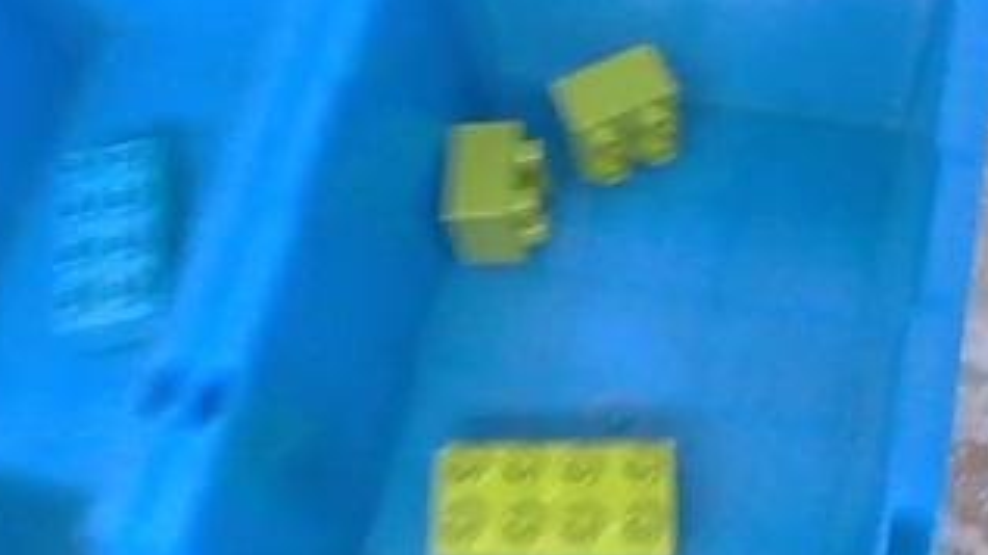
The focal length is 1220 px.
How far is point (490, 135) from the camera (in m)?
0.360
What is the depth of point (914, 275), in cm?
25.0
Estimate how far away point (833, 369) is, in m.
0.347
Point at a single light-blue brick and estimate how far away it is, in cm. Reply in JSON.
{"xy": [110, 235], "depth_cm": 38.7}
